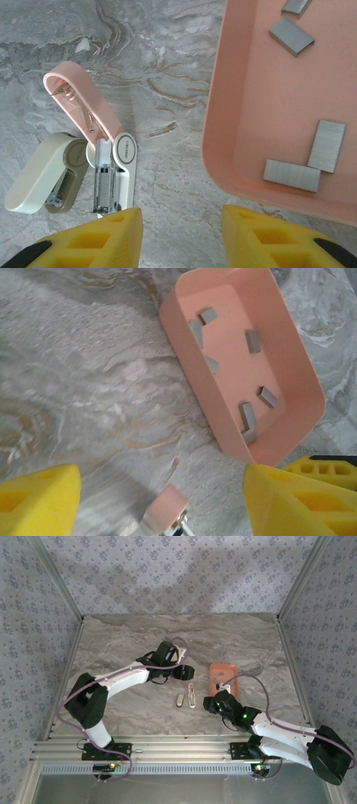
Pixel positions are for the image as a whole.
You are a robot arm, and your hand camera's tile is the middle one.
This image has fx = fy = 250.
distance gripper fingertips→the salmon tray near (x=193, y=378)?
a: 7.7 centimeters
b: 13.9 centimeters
b: 13.9 centimeters
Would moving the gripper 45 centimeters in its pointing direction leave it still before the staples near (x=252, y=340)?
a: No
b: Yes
a: No
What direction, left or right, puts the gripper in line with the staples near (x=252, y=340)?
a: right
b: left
a: right
